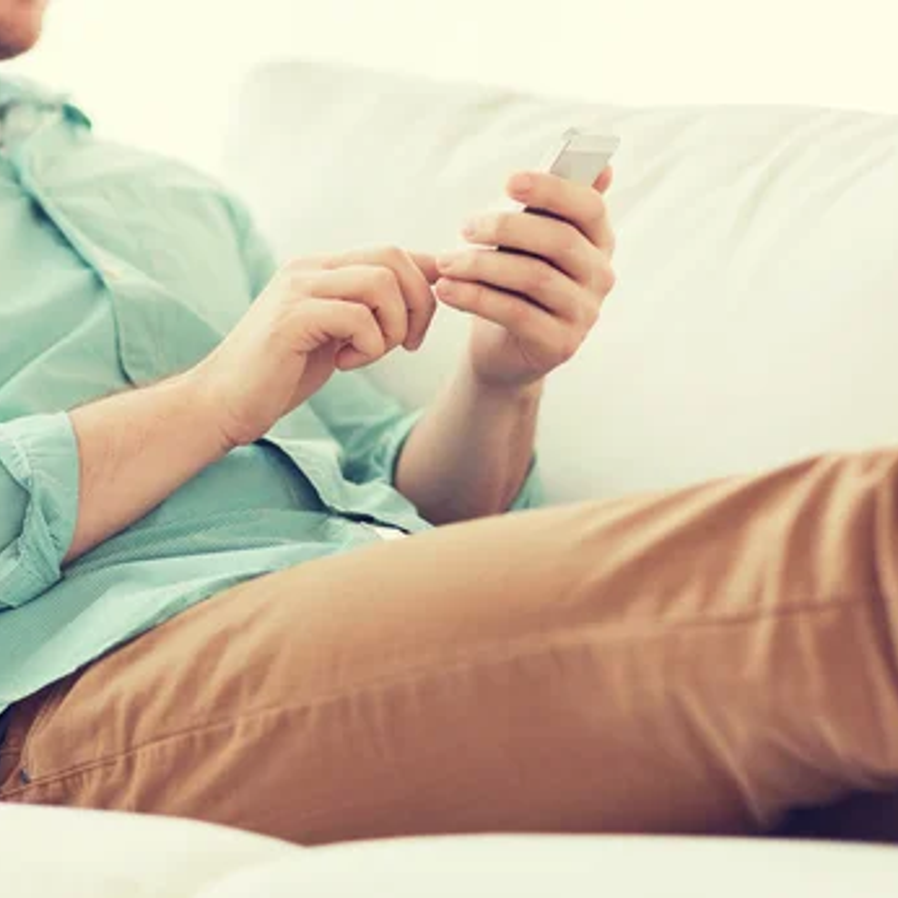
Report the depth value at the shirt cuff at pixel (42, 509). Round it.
115 centimeters
